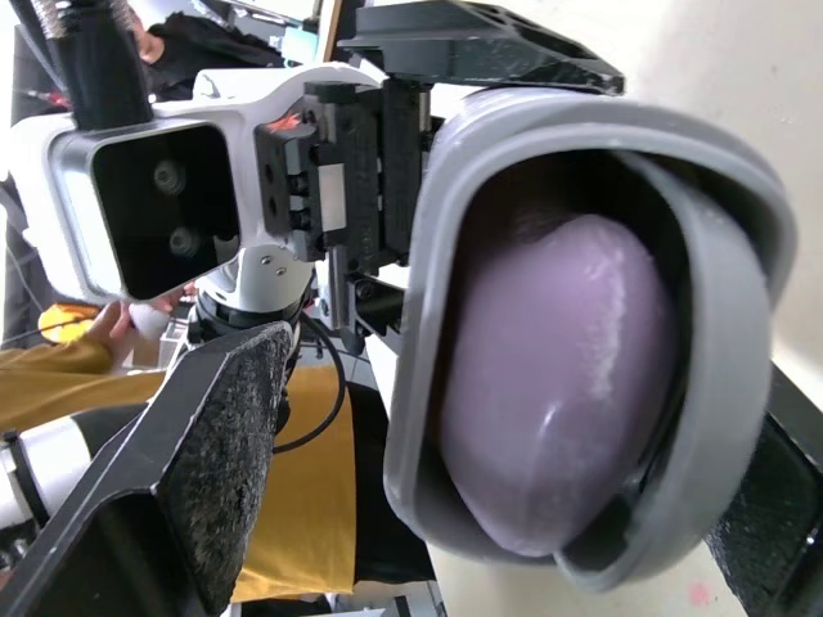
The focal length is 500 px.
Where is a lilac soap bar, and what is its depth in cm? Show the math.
Location: (561, 369)
Endpoints: (527, 556), (588, 215)
Apparent size = sqrt((588 - 527)^2 + (556 - 215)^2) = 346 px
True size: about 4.2 cm
Distance = focal length * true size / apparent size = 500 * 4.2 / 346 = 6.1 cm
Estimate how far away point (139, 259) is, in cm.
12.2
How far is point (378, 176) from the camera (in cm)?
14.0
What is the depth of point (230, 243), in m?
0.146
